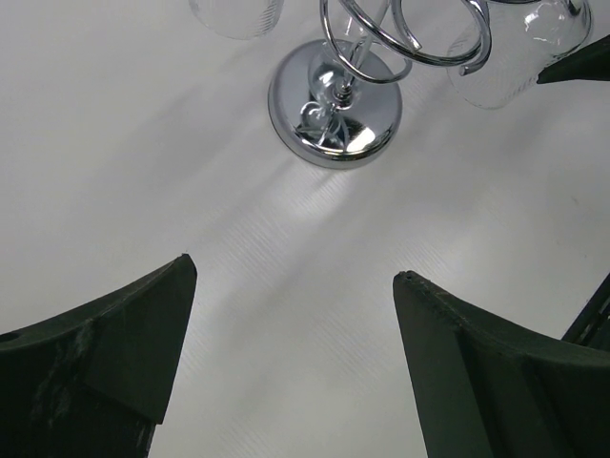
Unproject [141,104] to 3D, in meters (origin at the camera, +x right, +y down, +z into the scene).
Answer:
(-0.169, -0.131, 0.377)

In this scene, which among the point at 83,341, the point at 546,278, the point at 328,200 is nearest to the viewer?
the point at 83,341

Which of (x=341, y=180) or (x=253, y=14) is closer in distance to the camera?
(x=253, y=14)

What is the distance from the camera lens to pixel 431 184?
16.43 inches

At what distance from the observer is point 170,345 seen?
127 millimetres

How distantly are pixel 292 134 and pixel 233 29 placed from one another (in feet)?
0.44

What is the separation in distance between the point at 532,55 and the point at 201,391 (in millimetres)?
372

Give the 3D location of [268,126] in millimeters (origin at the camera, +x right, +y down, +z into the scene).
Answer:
(-42, -114, 396)

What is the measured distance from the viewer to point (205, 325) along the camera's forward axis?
348 millimetres

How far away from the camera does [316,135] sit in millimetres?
384

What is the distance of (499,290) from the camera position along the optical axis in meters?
0.41

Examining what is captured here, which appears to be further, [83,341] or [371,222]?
[371,222]

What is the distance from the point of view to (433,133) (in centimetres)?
43.0

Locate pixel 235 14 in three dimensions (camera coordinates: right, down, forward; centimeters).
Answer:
(-4.8, -14.8, 25.0)

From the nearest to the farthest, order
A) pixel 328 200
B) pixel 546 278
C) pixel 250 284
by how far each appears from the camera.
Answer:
pixel 250 284, pixel 328 200, pixel 546 278

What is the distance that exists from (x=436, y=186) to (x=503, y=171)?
92mm

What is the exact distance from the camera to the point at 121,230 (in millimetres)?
351

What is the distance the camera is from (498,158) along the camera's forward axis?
43.9 centimetres

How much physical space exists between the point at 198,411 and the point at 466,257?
0.31 m

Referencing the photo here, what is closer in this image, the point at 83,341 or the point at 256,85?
the point at 83,341

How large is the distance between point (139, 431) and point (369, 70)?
0.40 meters

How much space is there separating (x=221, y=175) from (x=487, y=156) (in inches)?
12.08

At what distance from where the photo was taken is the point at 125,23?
0.39 meters
